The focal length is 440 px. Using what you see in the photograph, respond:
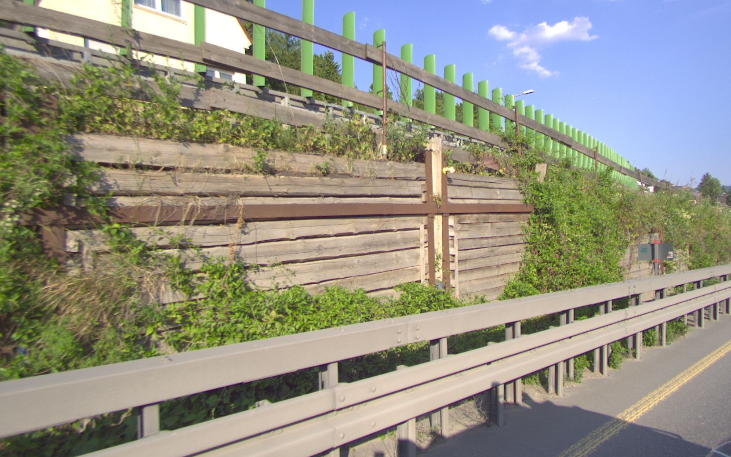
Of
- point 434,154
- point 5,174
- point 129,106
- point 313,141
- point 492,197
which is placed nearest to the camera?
point 5,174

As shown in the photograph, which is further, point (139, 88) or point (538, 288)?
point (538, 288)

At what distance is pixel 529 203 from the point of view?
5960 mm

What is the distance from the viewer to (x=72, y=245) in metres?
2.62

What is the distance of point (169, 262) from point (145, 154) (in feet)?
2.30

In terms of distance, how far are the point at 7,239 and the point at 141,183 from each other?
0.76m

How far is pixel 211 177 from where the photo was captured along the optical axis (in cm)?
317

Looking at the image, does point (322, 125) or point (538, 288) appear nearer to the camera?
point (322, 125)

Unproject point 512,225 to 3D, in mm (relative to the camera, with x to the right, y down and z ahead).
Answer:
(1974, -43, 5789)

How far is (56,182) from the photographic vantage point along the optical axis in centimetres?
258

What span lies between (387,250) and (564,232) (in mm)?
3120

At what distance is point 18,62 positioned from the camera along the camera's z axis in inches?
102

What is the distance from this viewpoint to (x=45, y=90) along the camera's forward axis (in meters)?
2.57

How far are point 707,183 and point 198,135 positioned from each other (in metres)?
16.6

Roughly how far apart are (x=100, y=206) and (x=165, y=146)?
0.57 m

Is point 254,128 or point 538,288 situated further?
point 538,288

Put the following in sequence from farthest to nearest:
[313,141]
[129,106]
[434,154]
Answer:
[434,154]
[313,141]
[129,106]

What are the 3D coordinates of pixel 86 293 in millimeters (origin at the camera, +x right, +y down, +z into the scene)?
(-1631, 369, 2592)

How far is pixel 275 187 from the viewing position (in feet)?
11.4

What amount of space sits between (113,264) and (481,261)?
3938 millimetres

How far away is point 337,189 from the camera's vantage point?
12.7 ft

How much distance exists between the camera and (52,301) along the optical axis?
2.46 m

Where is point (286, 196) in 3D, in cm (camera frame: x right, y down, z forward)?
(-64, -25, 356)
